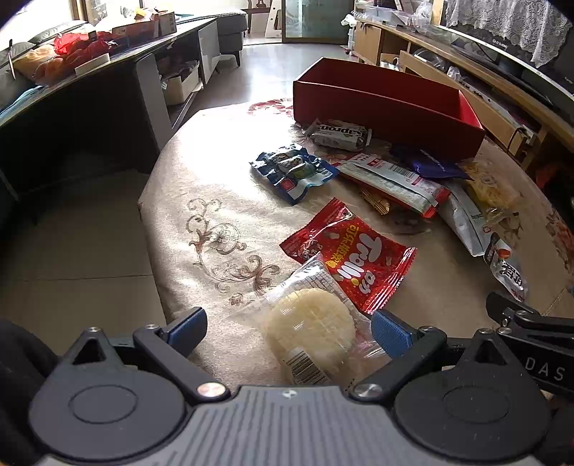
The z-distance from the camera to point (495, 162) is 35.2 cm.
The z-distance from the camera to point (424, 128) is 32.3 cm.
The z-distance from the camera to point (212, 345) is 21.4 cm.
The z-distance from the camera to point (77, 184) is 73.2 cm.
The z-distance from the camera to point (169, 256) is 27.2 cm.
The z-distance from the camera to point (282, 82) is 119.7 cm.
